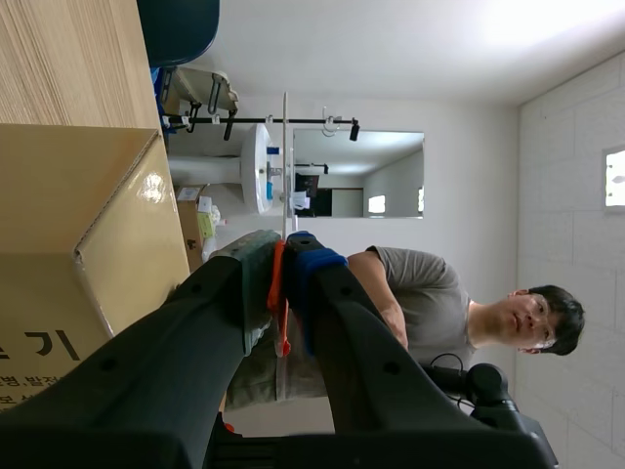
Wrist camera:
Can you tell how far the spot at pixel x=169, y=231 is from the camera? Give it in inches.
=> about 8.6 in
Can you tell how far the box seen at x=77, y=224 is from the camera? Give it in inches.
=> about 5.3 in
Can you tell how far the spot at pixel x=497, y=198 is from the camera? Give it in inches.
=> about 99.1 in
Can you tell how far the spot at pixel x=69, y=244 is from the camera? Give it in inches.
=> about 5.0 in
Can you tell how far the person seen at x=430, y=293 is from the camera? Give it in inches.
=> about 40.6 in
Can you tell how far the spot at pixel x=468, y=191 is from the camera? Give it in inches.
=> about 99.0 in
